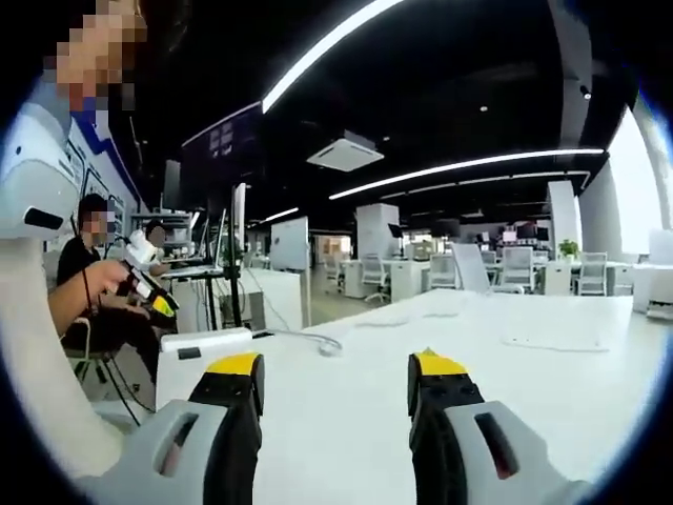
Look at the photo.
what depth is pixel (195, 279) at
Around 29.6 in

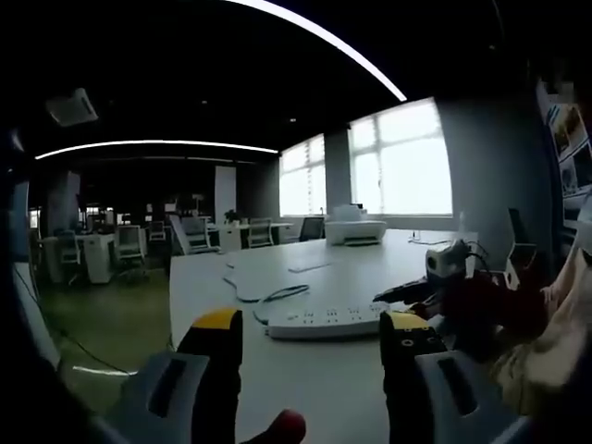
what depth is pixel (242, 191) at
Around 230.6 in

